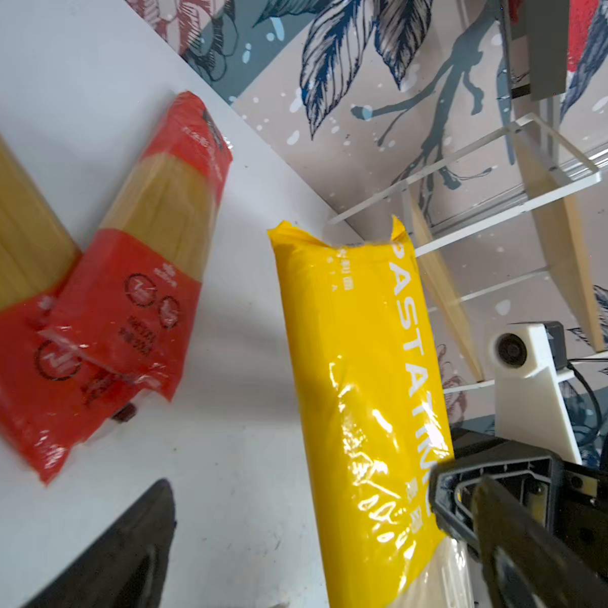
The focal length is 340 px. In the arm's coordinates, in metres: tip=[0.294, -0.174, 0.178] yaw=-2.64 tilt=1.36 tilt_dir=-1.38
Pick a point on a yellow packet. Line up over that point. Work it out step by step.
Yellow packet: pixel (359, 332)
Going straight down, the gripper lands at: (29, 552)
Error right in the image: about 0.021 m
Error up in the image: about 0.061 m
Image right, in the arm's axes = (cos(yaw), sin(yaw)) = (cos(-2.64), sin(-2.64)) = (-0.877, -0.481)
Image up, in the arm's axes = (-sin(yaw), cos(yaw)) = (0.481, -0.877)
Move = error right * image right + error up * image up = 0.021 * (-0.877, -0.481) + 0.061 * (0.481, -0.877) = (0.011, -0.064) m
New position = tip + move = (0.294, -0.174) + (0.011, -0.064) = (0.305, -0.238) m
Length of the move = sqrt(0.011^2 + (-0.064)^2) = 0.065 m
Lined up before the move (within 0.02 m)? 0.065 >= 0.02, so no
